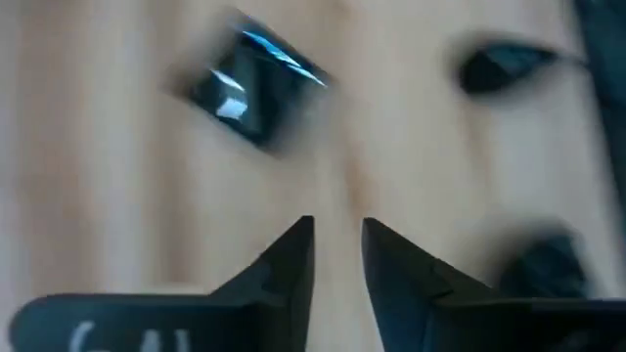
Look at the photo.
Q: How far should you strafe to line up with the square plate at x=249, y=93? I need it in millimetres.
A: left by 48 millimetres
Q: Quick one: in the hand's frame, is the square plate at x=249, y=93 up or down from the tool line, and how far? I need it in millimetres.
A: up by 39 millimetres
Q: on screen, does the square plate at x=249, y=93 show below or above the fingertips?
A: above
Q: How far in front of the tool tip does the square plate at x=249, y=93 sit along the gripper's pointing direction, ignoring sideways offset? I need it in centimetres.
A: approximately 9.1 centimetres
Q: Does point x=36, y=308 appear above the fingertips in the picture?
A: no
